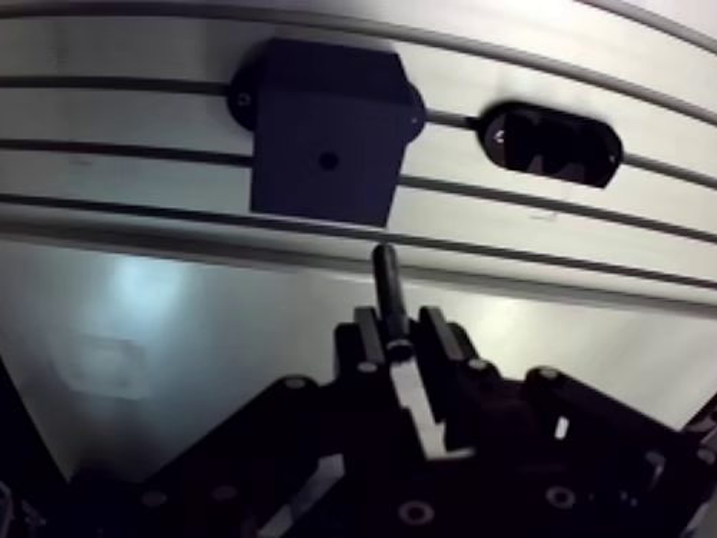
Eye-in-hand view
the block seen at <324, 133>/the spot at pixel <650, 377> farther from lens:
spot at pixel <650, 377>
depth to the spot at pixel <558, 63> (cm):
30.9
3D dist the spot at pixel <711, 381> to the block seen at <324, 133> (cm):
53.3
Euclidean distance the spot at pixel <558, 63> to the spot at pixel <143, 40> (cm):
25.1
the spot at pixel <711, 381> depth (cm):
52.3
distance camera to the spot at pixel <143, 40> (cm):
28.5
